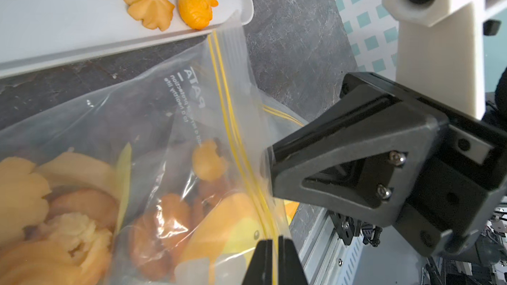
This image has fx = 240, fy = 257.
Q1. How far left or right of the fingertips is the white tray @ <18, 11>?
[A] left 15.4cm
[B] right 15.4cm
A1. A

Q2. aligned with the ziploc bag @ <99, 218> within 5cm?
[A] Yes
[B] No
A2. B

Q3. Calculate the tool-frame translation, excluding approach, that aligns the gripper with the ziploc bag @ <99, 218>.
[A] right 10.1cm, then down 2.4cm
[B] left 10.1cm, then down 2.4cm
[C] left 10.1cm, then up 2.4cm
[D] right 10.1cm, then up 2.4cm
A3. B

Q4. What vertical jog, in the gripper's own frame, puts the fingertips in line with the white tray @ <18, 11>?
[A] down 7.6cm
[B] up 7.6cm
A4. B

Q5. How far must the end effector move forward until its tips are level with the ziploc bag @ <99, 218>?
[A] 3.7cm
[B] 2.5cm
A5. A

